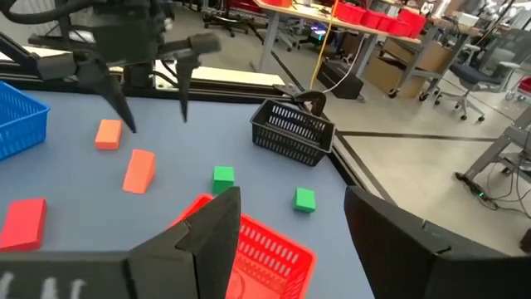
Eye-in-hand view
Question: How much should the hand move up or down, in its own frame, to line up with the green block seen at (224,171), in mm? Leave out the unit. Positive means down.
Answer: +113

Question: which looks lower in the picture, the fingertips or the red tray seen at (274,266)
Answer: the red tray seen at (274,266)

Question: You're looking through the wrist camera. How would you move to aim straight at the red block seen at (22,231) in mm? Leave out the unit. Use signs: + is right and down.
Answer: -263, +119

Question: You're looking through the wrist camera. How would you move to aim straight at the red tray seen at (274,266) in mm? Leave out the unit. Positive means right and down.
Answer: -1, +186

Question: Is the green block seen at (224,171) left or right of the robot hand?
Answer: left

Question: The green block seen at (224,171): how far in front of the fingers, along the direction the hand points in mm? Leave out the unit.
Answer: 267

